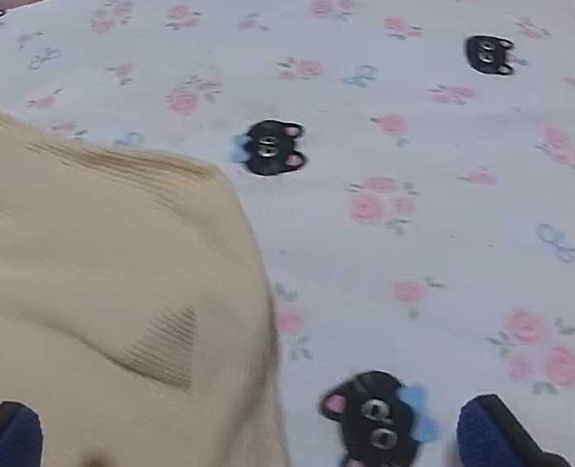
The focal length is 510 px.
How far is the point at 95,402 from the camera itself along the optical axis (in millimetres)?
146

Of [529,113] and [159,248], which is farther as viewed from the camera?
[529,113]

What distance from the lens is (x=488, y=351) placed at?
15.2 cm

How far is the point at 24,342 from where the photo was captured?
15.5 cm

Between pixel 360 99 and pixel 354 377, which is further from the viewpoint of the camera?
pixel 360 99

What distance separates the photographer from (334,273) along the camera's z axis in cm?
16.9

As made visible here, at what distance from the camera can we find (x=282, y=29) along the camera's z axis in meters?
0.252

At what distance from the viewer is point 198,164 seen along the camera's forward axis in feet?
0.619

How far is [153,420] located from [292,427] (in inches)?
1.65

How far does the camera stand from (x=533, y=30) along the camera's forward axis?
25.3cm

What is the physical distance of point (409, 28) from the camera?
9.92 inches

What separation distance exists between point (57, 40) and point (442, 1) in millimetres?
223

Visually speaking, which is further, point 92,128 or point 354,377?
point 92,128

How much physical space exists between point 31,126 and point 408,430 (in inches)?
7.80

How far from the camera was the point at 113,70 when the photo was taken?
0.788 ft

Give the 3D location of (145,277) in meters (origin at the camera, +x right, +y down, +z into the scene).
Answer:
(-0.047, 0.014, 0.165)

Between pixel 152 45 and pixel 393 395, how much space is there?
8.13 inches

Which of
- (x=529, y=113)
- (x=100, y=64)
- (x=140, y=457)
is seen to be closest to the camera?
(x=140, y=457)

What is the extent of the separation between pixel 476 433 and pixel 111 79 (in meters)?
0.221

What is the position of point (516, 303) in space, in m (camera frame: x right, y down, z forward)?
(0.078, 0.023, 0.161)

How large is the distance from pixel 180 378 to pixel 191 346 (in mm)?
11

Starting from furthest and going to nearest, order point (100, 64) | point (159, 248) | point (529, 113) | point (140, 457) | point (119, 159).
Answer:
1. point (100, 64)
2. point (529, 113)
3. point (119, 159)
4. point (159, 248)
5. point (140, 457)

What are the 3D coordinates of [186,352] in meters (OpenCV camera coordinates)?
(-0.031, 0.036, 0.152)
